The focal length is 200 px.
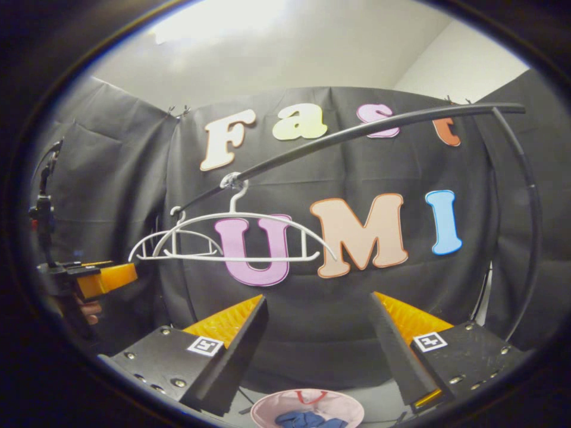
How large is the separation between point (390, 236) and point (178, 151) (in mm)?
1037

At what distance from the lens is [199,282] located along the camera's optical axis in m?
0.676

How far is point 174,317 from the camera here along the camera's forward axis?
1.995ft

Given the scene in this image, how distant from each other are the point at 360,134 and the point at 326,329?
2.393 ft

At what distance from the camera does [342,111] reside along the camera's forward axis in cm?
70.8

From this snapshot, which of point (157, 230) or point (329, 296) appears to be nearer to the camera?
point (329, 296)

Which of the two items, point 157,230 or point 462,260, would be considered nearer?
point 462,260

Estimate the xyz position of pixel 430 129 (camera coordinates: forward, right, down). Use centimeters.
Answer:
(61.2, 65.0, -46.2)

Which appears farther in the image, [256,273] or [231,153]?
[231,153]

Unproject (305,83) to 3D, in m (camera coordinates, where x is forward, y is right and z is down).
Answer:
(0.906, 0.079, -0.909)

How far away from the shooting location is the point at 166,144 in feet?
2.586

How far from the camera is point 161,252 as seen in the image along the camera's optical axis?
0.612 meters

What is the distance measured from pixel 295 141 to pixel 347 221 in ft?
1.334

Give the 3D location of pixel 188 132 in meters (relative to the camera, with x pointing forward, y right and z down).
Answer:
(0.816, -0.524, -0.472)

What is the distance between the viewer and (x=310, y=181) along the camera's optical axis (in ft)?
2.202

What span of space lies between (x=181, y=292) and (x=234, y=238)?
1.192ft

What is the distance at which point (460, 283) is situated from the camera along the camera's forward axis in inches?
20.11

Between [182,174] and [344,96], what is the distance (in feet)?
2.835

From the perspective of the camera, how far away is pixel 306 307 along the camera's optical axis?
617mm

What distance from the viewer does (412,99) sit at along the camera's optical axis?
2.171 ft

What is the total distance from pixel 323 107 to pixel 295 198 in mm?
506
